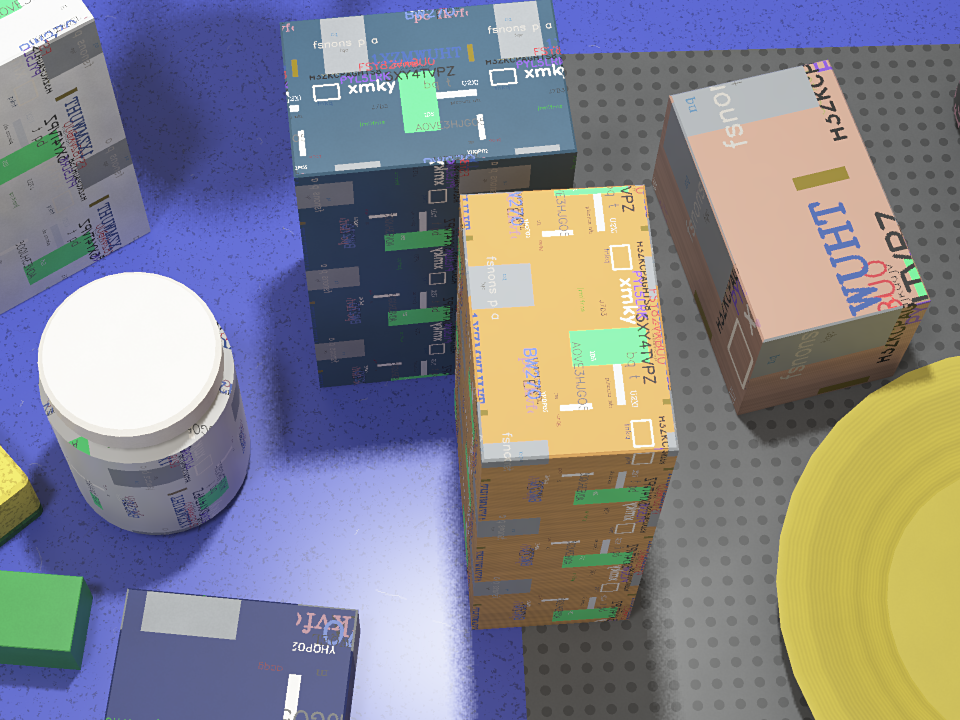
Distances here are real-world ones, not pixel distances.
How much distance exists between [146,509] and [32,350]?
0.11m

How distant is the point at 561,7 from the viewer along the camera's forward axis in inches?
35.34

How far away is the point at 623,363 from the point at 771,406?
201 mm

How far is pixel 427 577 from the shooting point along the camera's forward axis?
777 millimetres

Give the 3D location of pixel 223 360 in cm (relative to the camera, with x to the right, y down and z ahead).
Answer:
(-9.5, 0.0, 71.6)

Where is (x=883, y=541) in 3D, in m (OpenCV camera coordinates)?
(0.162, 0.073, 0.782)

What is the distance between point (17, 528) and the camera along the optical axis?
0.78m

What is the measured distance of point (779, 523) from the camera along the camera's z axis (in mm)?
790

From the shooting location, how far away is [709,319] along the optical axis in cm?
81.6

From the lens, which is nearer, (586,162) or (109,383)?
(109,383)

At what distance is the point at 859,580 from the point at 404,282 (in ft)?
0.71

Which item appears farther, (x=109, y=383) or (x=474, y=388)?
(x=109, y=383)

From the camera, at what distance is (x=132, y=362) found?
704 mm

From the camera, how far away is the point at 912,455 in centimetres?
79.4

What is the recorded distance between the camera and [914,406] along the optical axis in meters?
0.80

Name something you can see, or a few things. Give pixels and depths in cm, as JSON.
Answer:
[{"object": "box", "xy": [559, 403], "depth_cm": 61.9}]

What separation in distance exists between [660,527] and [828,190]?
15.1 cm

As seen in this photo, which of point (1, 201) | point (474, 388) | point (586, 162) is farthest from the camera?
point (586, 162)
